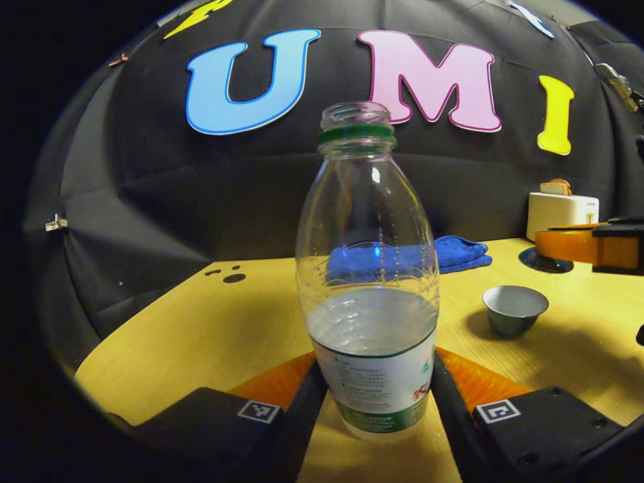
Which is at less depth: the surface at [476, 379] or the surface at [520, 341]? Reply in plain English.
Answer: The surface at [476, 379], it seems.
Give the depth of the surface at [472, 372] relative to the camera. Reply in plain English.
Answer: Depth: 8.7cm.
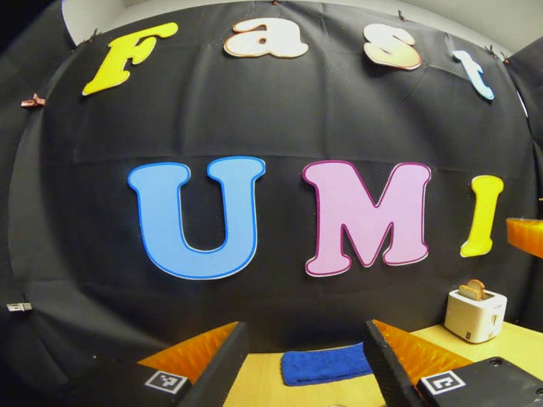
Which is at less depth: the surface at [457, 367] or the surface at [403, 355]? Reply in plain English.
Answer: The surface at [457, 367], it seems.
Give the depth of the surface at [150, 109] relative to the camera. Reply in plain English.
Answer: Depth: 55.5cm.
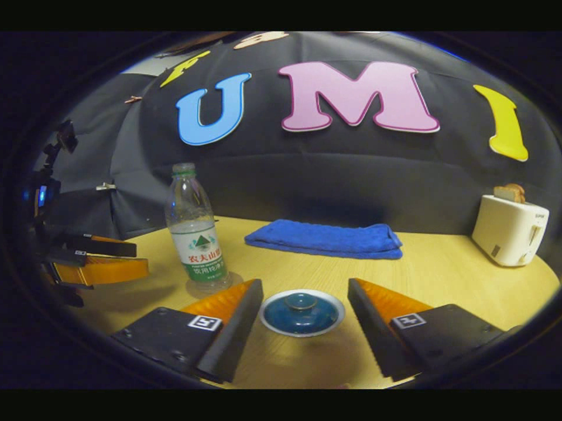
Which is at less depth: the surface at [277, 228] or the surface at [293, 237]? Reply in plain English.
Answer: The surface at [293, 237], it seems.
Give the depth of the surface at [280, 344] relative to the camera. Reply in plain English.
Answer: Depth: 13.0cm.
